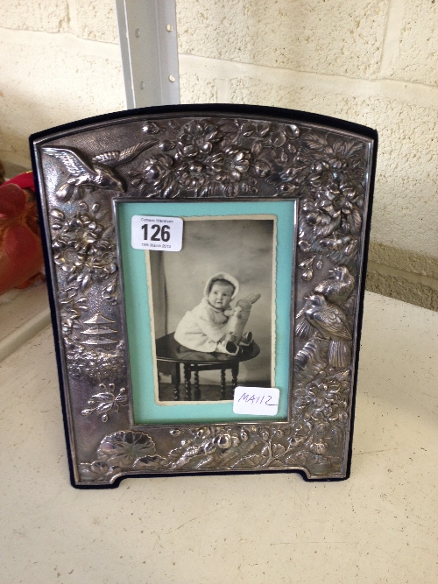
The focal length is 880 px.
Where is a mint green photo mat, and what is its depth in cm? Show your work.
Position in the image: (144, 316)
Edges: (176, 423), (220, 202)
Span in the image = √((220 - 176)² + (423 - 202)²) = 225 px
Real span ≈ 16.1 cm
Distance = focal length · real span / span in the image = 880 · 16.1 / 225 = 63.0 cm
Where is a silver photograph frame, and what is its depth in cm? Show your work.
Position in the image: (206, 175)
Edges: (203, 472), (206, 107)
Span in the image = √((206 - 203)² + (472 - 107)²) = 365 px
Real span ≈ 25.3 cm
Distance = focal length · real span / span in the image = 880 · 25.3 / 365 = 61.0 cm
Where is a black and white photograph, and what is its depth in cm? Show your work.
Position in the image: (215, 309)
Edges: (199, 400), (230, 216)
Span in the image = √((230 - 199)² + (400 - 216)²) = 187 px
Real span ≈ 13.3 cm
Distance = focal length · real span / span in the image = 880 · 13.3 / 187 = 62.6 cm
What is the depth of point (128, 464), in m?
0.661
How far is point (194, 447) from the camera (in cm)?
65.9
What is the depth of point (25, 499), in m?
0.656
